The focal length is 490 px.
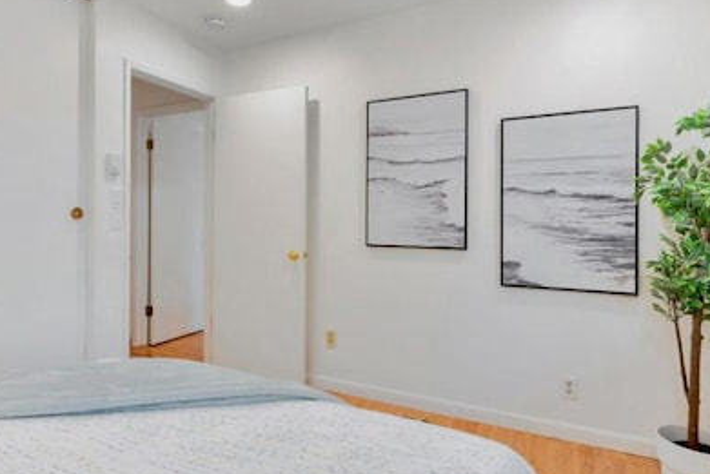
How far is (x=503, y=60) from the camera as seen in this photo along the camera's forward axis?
9.02 ft

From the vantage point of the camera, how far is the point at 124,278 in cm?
271

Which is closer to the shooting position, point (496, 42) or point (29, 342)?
point (29, 342)

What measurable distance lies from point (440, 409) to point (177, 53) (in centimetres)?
275

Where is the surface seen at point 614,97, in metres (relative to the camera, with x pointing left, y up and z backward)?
(-1.26, 0.69, -2.52)

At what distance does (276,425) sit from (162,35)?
2607 mm

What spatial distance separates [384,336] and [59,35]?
8.12 feet

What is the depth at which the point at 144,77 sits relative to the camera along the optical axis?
2845mm

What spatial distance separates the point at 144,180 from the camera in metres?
4.20

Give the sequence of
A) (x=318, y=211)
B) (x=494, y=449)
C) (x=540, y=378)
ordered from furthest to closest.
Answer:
1. (x=318, y=211)
2. (x=540, y=378)
3. (x=494, y=449)

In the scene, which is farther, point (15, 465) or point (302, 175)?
point (302, 175)

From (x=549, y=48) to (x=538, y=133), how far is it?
0.45 meters

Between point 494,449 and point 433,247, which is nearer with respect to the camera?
point 494,449

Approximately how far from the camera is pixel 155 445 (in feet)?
3.77

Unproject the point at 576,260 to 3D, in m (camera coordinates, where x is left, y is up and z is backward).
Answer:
(-1.10, -0.11, -2.61)

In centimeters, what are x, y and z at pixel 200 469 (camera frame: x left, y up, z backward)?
(34, -50, -106)

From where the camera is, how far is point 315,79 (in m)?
3.23

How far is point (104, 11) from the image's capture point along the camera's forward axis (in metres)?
2.53

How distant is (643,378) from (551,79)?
5.09 feet

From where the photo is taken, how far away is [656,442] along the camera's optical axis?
2504 millimetres

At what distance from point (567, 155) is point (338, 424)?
192 cm

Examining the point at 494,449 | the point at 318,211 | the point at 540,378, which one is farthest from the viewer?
the point at 318,211

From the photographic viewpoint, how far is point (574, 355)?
2.66m
